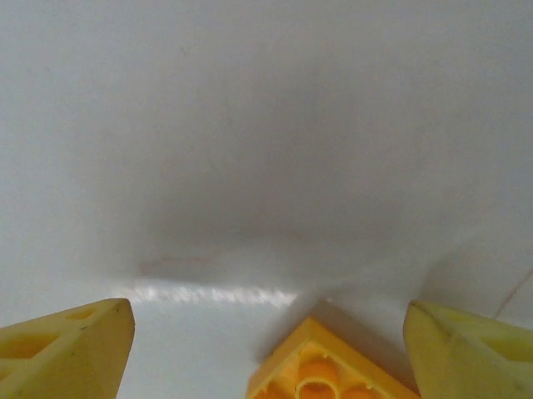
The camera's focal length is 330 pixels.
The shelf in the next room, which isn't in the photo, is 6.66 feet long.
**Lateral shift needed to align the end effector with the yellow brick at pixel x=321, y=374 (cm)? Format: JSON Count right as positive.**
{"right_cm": 1.5}

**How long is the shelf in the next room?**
6.66 feet

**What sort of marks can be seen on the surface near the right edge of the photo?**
A thin reddish-brown line

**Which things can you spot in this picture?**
A toy brick, two gripper fingers and a pale surface

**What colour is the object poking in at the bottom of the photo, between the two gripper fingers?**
It is a yellowish orange.

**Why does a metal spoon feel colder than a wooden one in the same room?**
Metal conducts heat away from your hand faster than wood does.

